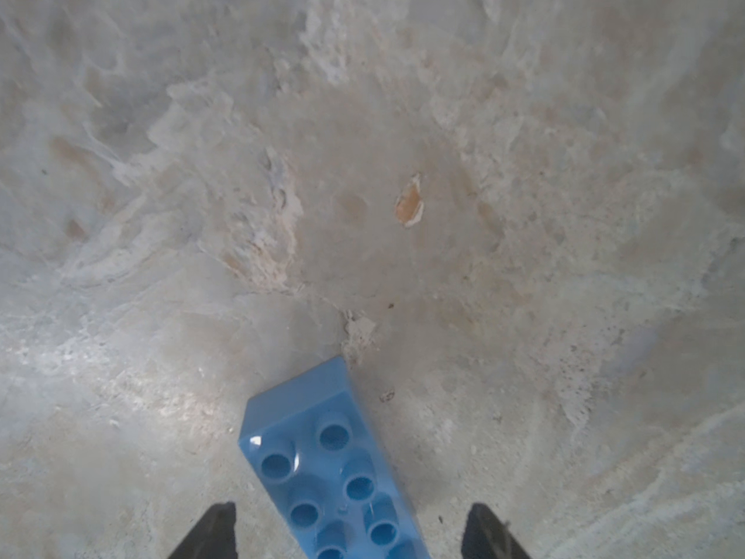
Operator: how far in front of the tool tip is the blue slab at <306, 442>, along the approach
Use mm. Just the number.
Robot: 14
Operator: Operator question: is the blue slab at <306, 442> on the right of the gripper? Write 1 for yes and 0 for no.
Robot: 0
